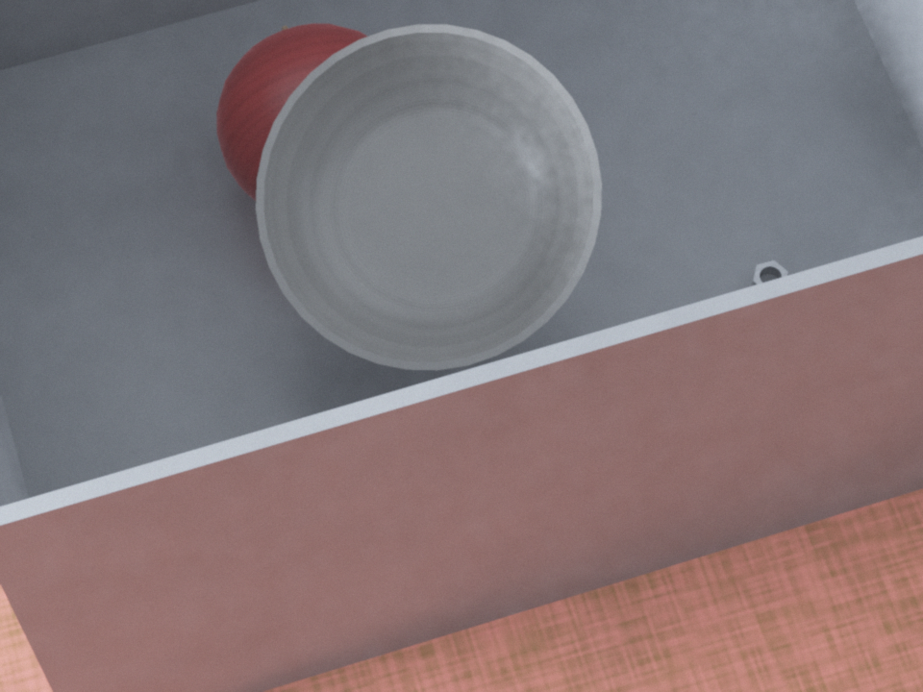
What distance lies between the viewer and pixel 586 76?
1054mm

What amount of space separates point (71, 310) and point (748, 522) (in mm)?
283

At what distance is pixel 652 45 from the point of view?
3.480 ft

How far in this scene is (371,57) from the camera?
3.104 feet

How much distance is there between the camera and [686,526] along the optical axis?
3.043ft

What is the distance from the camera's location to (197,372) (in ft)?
3.27

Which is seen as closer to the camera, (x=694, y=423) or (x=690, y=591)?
(x=694, y=423)

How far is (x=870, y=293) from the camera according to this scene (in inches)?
31.02

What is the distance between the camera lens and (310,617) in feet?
2.91

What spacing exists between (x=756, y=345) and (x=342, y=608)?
189mm

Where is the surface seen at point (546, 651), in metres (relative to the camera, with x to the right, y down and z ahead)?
(0.032, 0.115, 0.949)

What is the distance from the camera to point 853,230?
3.354ft

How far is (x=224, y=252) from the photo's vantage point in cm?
101.9

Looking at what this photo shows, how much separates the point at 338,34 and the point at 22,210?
15.5 cm

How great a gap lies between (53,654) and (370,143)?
9.52 inches

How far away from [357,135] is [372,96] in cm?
1.7

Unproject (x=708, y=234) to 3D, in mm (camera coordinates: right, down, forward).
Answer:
(100, -45, 1022)

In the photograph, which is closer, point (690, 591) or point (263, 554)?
point (263, 554)

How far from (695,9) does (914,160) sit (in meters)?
0.12

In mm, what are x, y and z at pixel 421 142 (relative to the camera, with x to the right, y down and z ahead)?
(-15, -78, 962)

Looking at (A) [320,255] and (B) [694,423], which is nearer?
(B) [694,423]
